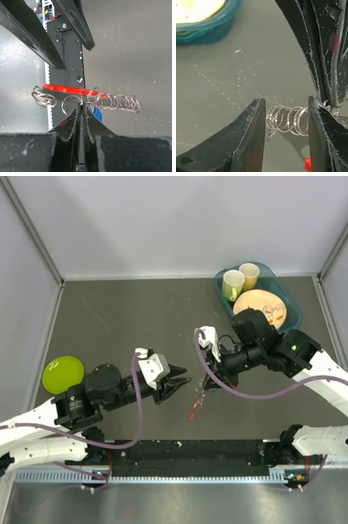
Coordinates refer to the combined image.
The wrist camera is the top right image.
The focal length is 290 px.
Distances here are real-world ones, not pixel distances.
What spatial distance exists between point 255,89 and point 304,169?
166 mm

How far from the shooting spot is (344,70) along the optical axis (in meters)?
0.190

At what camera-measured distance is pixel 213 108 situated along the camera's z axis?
524 millimetres

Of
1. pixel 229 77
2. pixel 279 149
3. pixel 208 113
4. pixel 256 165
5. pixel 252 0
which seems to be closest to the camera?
pixel 256 165

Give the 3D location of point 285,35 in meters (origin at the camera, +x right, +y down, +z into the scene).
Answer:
(0.048, -0.103, 0.593)

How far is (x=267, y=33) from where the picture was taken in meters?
0.603

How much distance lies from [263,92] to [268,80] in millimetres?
28

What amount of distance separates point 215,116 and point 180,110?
6.6 cm

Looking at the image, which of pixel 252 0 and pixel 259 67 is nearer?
pixel 259 67

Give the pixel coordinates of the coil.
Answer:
(289, 120)

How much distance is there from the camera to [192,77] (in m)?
0.567

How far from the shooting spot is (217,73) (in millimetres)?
564

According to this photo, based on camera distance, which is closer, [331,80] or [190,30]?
[331,80]

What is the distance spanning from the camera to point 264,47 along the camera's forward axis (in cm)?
58.3

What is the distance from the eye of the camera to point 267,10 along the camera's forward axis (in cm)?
63.9

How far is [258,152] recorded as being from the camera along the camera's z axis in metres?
0.114

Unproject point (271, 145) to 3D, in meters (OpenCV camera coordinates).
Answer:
(0.015, 0.093, 0.473)

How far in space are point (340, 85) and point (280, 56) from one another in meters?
0.382
